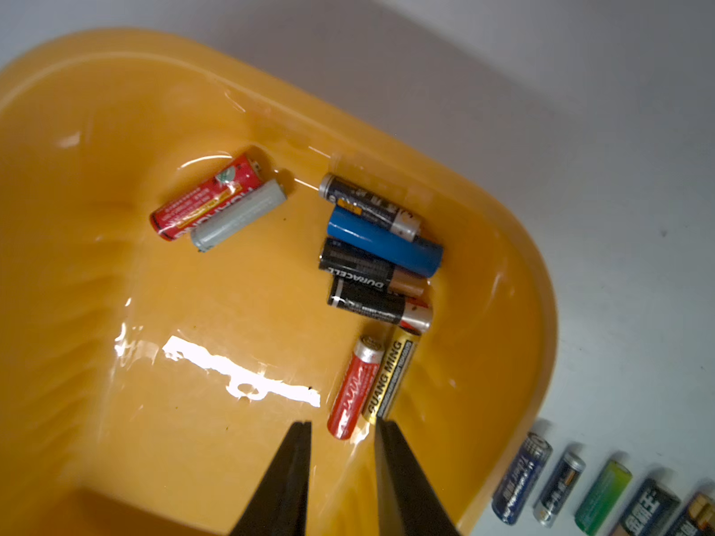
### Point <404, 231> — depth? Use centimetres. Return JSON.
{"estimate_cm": 12.3}

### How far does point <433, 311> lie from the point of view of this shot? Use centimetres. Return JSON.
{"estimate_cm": 14.4}

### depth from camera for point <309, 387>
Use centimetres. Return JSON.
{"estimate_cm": 15.1}

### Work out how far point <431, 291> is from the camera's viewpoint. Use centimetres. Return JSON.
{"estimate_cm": 14.5}

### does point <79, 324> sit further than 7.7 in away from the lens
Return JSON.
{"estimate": false}

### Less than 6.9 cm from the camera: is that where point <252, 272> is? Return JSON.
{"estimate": false}

